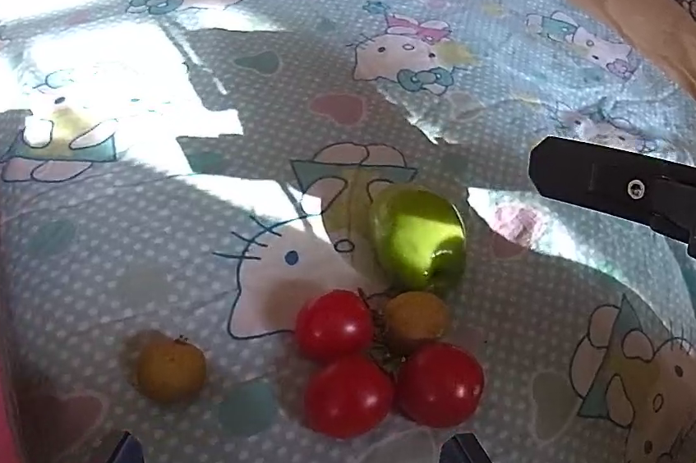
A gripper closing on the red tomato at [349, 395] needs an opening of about three centimetres.
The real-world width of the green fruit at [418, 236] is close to four centimetres.
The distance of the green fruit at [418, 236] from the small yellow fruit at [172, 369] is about eleven centimetres.
